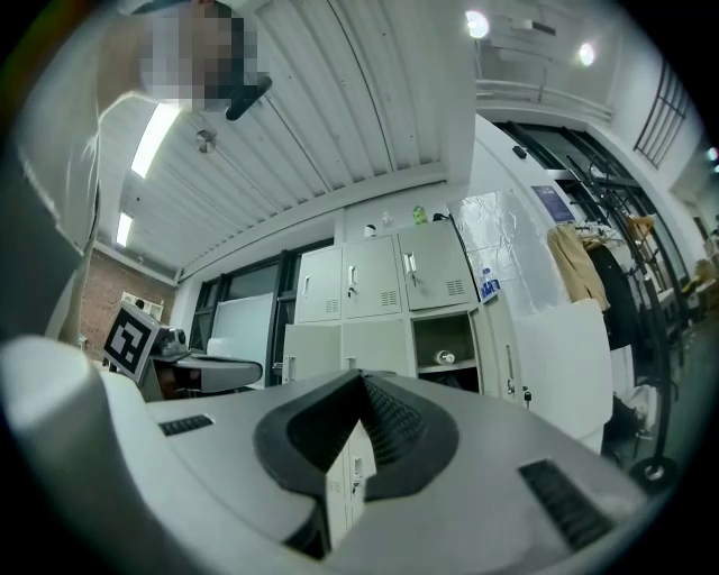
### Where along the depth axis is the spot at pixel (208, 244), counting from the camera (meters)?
2.327

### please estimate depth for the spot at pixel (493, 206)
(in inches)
27.6

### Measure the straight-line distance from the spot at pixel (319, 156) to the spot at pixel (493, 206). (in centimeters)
150.1

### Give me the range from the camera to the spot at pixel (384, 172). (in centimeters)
156.0

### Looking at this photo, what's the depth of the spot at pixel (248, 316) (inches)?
84.5

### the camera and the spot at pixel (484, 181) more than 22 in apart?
Yes

